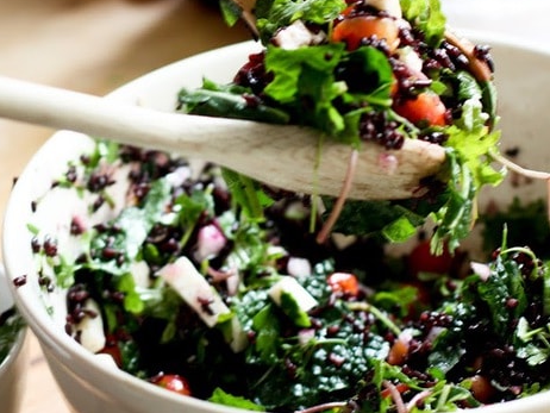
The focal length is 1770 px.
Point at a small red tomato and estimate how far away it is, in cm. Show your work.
Location: (366, 31)
Edge pixels: (332, 31), (399, 31)
Size in the image = 399 - 332 = 67 px
Actual size ≈ 2.3 cm
Distance = focal length · actual size / size in the image = 1770 · 2.3 / 67 = 60.8 cm
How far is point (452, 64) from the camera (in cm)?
64.0
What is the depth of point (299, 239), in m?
0.763
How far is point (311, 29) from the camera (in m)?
0.624
